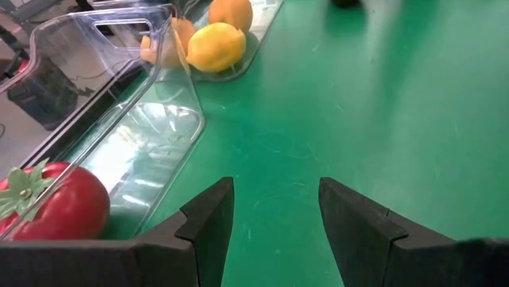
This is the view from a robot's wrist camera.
> What is the position of the lemon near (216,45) expressed in the camera frame? Axes: x right, y down, z forward. Answer in mm.
[-44, -112, 286]
